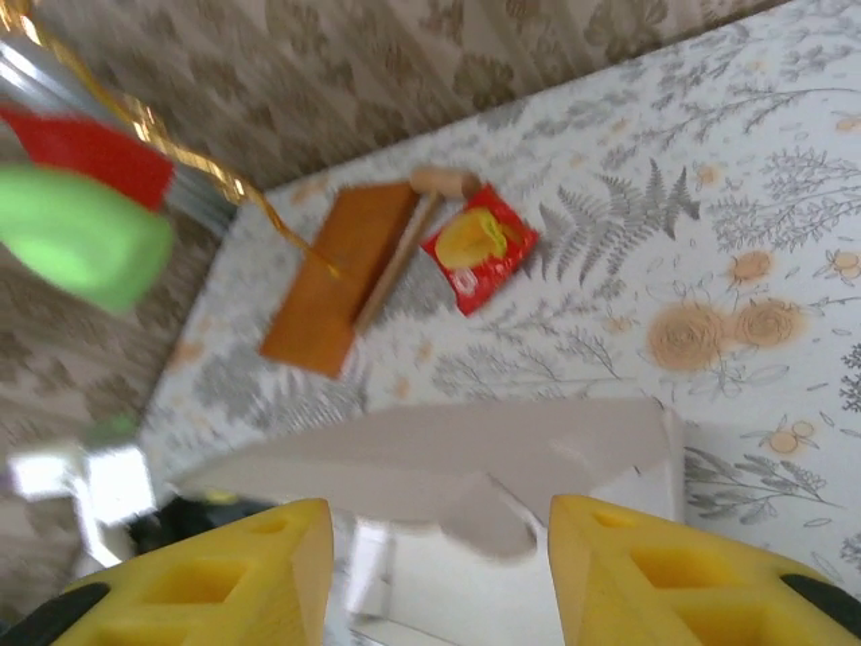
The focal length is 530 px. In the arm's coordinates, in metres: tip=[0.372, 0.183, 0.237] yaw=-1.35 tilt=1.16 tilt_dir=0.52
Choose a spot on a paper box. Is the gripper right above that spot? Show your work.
Paper box: at (482, 588)
Going straight down, the gripper lands at: (710, 629)
Offset right in the picture ≈ -0.118 m
Offset up in the picture ≈ 0.030 m
Picture right, in the arm's axes = (cos(yaw), sin(yaw)) = (cos(-1.35), sin(-1.35)) = (0.219, -0.976)
Picture up, in the arm's axes = (-sin(yaw), cos(yaw)) = (0.976, 0.219)
Move = offset right × picture right + offset up × picture up = -0.118 × (0.219, -0.976) + 0.030 × (0.976, 0.219) = (0.003, 0.122) m
Target = tip + move = (0.372, 0.183) + (0.003, 0.122) = (0.375, 0.305) m
Distance to move = √(0.003² + 0.122²) = 0.122 m
Lined up (within 0.02 m)? 0.122 ≥ 0.02, so no
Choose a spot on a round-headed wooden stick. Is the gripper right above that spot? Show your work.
Round-headed wooden stick: at (440, 182)
Going straight down, the gripper lands at: (710, 629)
Offset right in the picture ≈ -0.117 m
Offset up in the picture ≈ 0.365 m
Picture right, in the arm's axes = (cos(yaw), sin(yaw)) = (cos(-1.35), sin(-1.35)) = (0.219, -0.976)
Picture up, in the arm's axes = (-sin(yaw), cos(yaw)) = (0.976, 0.219)
Move = offset right × picture right + offset up × picture up = -0.117 × (0.219, -0.976) + 0.365 × (0.976, 0.219) = (0.331, 0.194) m
Target = tip + move = (0.372, 0.183) + (0.331, 0.194) = (0.703, 0.377) m
Distance to move = √(0.331² + 0.194²) = 0.384 m
Lined up (within 0.02 m)? 0.384 ≥ 0.02, so no
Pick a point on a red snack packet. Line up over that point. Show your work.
Red snack packet: at (479, 248)
Going straight down, the gripper lands at: (710, 629)
Offset right in the picture ≈ -0.090 m
Offset up in the picture ≈ 0.276 m
Picture right, in the arm's axes = (cos(yaw), sin(yaw)) = (cos(-1.35), sin(-1.35)) = (0.219, -0.976)
Picture up, in the arm's axes = (-sin(yaw), cos(yaw)) = (0.976, 0.219)
Move = offset right × picture right + offset up × picture up = -0.090 × (0.219, -0.976) + 0.276 × (0.976, 0.219) = (0.250, 0.148) m
Target = tip + move = (0.372, 0.183) + (0.250, 0.148) = (0.622, 0.331) m
Distance to move = √(0.250² + 0.148²) = 0.291 m
Lined up already (within 0.02 m)? 0.291 ≥ 0.02, so no
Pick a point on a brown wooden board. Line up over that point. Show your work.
Brown wooden board: at (312, 335)
Going straight down, the gripper lands at: (710, 629)
Offset right in the picture ≈ -0.273 m
Offset up in the picture ≈ 0.261 m
Picture right, in the arm's axes = (cos(yaw), sin(yaw)) = (cos(-1.35), sin(-1.35)) = (0.219, -0.976)
Picture up, in the arm's axes = (-sin(yaw), cos(yaw)) = (0.976, 0.219)
Move = offset right × picture right + offset up × picture up = -0.273 × (0.219, -0.976) + 0.261 × (0.976, 0.219) = (0.195, 0.324) m
Target = tip + move = (0.372, 0.183) + (0.195, 0.324) = (0.567, 0.507) m
Distance to move = √(0.195² + 0.324²) = 0.378 m
Lined up already (within 0.02 m)? 0.378 ≥ 0.02, so no
